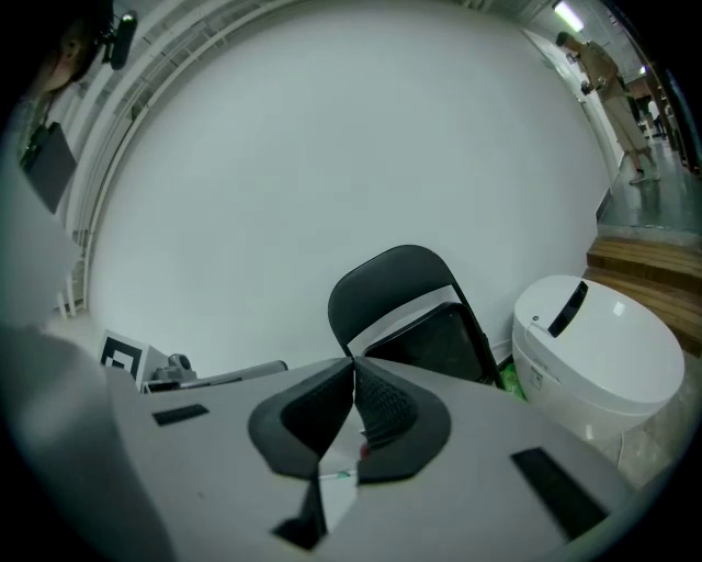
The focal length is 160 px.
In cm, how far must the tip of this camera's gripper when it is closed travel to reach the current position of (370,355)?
46.2

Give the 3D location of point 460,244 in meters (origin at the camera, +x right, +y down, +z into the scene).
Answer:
(0.414, -0.125, 0.565)

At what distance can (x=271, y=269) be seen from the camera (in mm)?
590

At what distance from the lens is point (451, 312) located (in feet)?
1.608

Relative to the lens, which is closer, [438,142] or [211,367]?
[438,142]

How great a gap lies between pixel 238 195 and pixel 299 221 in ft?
0.948

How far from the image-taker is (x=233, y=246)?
577 mm

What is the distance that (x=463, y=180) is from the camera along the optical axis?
52.3 centimetres

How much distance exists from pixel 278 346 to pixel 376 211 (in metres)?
0.665

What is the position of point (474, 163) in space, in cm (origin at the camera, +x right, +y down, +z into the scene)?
(49.9, -46.4, 50.7)

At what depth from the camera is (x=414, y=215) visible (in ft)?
1.809

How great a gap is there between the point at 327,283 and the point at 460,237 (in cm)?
53.1

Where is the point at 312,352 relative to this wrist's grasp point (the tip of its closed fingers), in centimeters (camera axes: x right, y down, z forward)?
(-15.8, 26.3, 53.8)

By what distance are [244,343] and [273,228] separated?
52.4cm

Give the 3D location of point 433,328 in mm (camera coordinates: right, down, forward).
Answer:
(268, 170, 498)

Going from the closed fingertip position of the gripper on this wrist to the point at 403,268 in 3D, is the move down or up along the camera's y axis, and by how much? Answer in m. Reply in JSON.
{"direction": "up", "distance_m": 0.081}

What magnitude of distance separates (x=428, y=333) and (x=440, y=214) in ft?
1.386

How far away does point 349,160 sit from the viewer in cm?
52.1

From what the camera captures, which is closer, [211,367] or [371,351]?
[371,351]

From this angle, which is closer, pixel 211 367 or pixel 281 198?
pixel 281 198

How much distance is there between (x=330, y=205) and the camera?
1.803ft

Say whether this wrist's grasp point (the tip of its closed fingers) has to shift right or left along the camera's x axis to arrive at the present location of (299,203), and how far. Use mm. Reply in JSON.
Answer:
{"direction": "left", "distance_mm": 177}

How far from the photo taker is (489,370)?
46.4 centimetres

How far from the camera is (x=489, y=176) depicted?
1.685ft

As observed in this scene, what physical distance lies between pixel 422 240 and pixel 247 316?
759 millimetres
